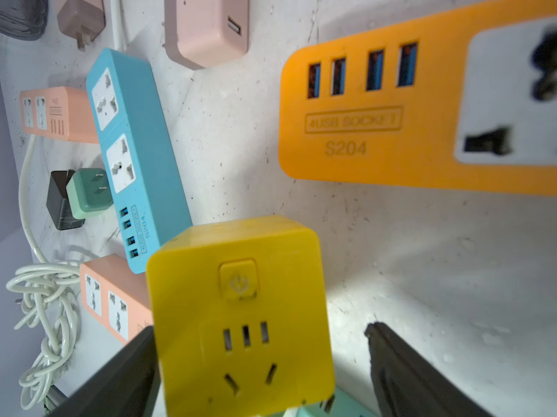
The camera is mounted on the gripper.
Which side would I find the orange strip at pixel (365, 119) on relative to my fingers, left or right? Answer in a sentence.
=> With respect to the fingers, the orange strip at pixel (365, 119) is located on the right.
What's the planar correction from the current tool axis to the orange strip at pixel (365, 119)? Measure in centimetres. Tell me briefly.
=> Shift 3.6 cm to the right and 7.6 cm up.
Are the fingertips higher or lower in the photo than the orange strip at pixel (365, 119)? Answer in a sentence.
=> In the photo, the fingertips appear lower than the orange strip at pixel (365, 119).
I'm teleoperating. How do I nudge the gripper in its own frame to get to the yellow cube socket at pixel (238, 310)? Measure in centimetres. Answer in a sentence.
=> Getting the fingertips onto the yellow cube socket at pixel (238, 310) requires moving 0.8 cm to the left, 2.8 cm up and 1.2 cm back.
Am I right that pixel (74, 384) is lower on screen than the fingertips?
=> Yes.
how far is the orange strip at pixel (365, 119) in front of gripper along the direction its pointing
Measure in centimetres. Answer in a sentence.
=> In the pointing direction, the distance still to close between the jaws and the orange strip at pixel (365, 119) is 2.4 cm.
